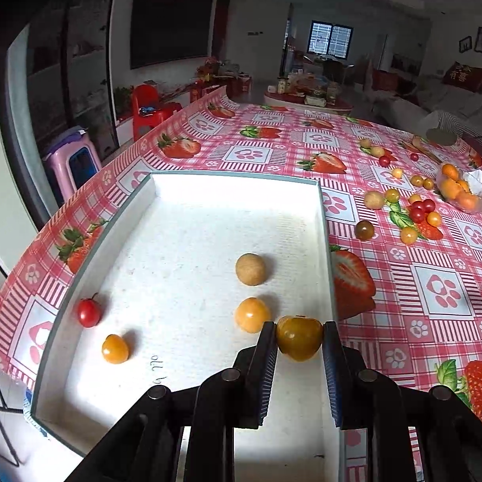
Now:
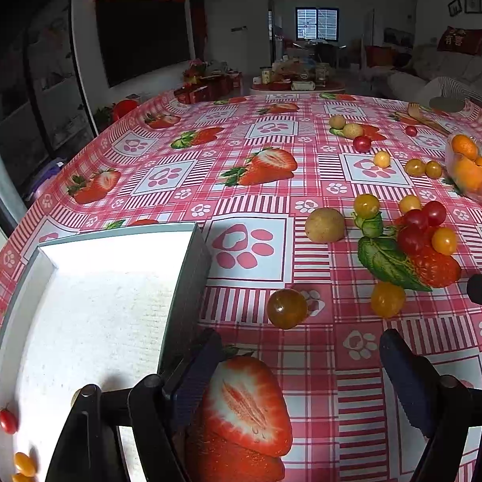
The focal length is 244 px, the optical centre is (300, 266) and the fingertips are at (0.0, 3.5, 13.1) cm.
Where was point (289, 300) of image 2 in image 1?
[368, 225]
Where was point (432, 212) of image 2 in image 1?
[427, 205]
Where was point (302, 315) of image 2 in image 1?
[373, 234]
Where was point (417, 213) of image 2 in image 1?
[420, 202]
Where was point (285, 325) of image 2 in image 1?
[363, 239]
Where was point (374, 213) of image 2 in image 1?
[397, 199]
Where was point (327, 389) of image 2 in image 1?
[387, 268]
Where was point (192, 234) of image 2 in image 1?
[317, 186]
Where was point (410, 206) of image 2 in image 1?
[415, 199]
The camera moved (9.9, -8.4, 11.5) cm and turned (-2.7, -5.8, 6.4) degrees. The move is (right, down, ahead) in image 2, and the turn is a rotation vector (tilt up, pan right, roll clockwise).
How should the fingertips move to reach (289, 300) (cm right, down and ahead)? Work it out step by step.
Same point in image 1: (368, 225)
Lens distortion: small
Without the rotation = (368, 225) rotated by (2.7, 5.8, -6.4) degrees = (390, 202)
Disparity in x = 390 − 289 = 101 px
Pixels from centre = 390 − 300 = 90 px
Depth = (focal length × move right − pixels from centre × move ahead) ÷ disparity = (244 × 9.9 − 90 × 11.5) ÷ 101 = (2415.6 − 1035) ÷ 101 = 1380.6 ÷ 101 = 13.7 cm
Right of the camera = (x − centre x) × depth ÷ focal length = (289 − 300) × 13.7 ÷ 244 = -0.6 cm
Down from the camera = (y − centre y) × depth ÷ focal length = (300 − 266) × 13.7 ÷ 244 = 1.9 cm
Offset = (right, down, depth) − fingertips = (-0.6, 1.9, 13.7) − (0.0, 3.5, 13.1) = (-0.6, -1.6, 0.6) cm
Between the fingers? maybe
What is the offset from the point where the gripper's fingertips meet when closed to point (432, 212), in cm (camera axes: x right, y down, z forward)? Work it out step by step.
Same point in image 1: (427, 205)
Lens distortion: too large to triangulate
Estimated depth ≈ 18.0 cm
Right of the camera ≈ 11.1 cm
Down from the camera ≈ -4.5 cm
Offset = (right, down, depth) − fingertips = (11.1, -4.5, 18.0) − (0.0, 3.5, 13.1) = (11.1, -8.0, 4.9) cm
Between the fingers? no
